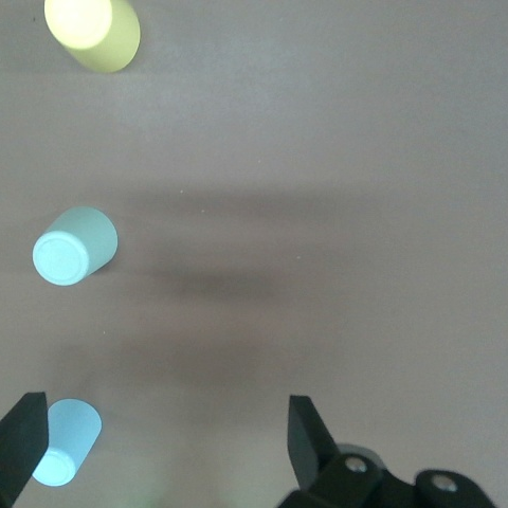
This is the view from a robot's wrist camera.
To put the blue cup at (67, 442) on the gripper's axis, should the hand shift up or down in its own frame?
down
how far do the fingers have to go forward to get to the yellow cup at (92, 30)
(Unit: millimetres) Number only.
202
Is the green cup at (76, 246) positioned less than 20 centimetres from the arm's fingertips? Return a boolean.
False
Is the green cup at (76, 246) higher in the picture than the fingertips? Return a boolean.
True
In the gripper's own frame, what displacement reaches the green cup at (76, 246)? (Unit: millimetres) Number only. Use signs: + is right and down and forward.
-105, -42, 238
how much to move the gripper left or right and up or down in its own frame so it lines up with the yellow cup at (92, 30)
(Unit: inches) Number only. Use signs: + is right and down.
-3.0, -8.9
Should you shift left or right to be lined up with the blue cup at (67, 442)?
left
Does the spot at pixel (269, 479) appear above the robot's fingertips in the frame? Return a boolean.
False
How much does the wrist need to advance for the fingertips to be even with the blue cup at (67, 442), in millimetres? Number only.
307
